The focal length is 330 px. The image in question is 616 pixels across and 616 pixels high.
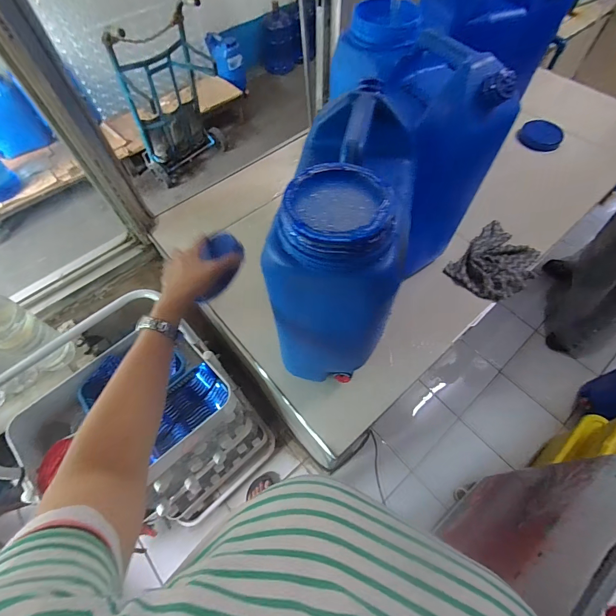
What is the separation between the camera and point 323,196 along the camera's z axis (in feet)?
1.109

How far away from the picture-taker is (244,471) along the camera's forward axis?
1.253m

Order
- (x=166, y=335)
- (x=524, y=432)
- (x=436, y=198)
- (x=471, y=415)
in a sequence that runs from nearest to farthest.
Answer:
1. (x=166, y=335)
2. (x=436, y=198)
3. (x=524, y=432)
4. (x=471, y=415)

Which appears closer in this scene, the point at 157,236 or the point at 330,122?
the point at 330,122

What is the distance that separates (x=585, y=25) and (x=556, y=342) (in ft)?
5.087

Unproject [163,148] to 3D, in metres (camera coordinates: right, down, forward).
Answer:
(-1.036, -1.142, 2.357)

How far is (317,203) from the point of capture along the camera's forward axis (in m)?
0.332

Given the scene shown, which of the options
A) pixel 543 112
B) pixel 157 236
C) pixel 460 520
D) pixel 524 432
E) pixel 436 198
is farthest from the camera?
pixel 524 432

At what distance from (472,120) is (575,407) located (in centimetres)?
165.9

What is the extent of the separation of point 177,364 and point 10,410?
40.6 cm

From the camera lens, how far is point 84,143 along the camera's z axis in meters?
0.655

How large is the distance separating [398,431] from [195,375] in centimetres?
104.1

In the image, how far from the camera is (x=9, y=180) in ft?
6.926

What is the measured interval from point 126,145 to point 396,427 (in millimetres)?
2603

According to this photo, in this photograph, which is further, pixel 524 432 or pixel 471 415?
pixel 471 415

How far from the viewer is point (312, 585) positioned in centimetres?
19.9

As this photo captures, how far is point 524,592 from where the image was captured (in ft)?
1.825

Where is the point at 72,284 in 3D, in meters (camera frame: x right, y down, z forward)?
(-0.639, -0.063, 0.893)

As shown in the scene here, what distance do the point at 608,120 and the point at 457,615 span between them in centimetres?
158.6

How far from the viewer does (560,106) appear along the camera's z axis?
3.965 feet

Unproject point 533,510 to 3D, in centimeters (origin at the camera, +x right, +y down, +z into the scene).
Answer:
(54.0, 48.5, 79.0)

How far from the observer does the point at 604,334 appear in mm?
1659

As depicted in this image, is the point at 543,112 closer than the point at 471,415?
Yes
